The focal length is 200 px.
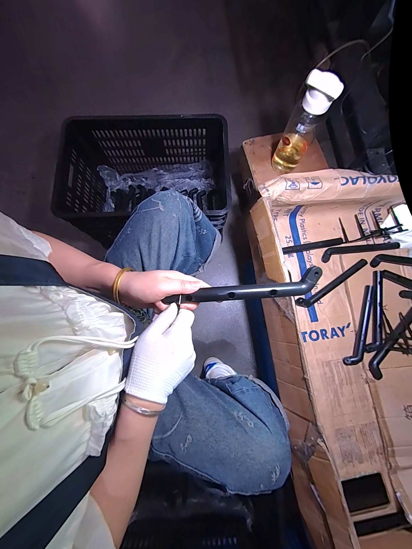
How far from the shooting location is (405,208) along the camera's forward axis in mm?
643

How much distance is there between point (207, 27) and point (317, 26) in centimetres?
59.1

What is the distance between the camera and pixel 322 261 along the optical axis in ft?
2.161

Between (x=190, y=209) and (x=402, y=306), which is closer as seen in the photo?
(x=190, y=209)

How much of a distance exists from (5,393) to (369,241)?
0.862 meters

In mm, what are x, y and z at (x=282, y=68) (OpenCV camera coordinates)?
(448, -1200, 1179)

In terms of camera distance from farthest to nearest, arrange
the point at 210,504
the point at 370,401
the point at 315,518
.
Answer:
the point at 210,504 → the point at 370,401 → the point at 315,518

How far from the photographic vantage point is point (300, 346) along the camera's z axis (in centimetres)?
49.2

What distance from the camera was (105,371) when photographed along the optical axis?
0.238 m

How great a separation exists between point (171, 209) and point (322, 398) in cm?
66.3

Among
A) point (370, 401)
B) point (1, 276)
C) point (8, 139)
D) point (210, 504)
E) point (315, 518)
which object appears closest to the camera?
point (1, 276)

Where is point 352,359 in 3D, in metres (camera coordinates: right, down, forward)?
(0.423, 0.247, 0.586)

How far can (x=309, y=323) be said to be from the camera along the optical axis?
0.621m

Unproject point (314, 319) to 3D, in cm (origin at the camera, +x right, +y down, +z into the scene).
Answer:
(33.4, 13.8, 62.4)

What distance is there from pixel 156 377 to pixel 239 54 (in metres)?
1.695

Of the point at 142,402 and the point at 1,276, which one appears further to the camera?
the point at 142,402

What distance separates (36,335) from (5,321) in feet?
0.094

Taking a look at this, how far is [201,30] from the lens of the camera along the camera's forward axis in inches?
38.33

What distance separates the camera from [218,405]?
41.7cm

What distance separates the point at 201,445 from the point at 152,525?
2.042 feet

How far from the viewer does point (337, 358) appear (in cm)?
60.2

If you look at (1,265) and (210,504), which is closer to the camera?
(1,265)

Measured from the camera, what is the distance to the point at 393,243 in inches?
25.05
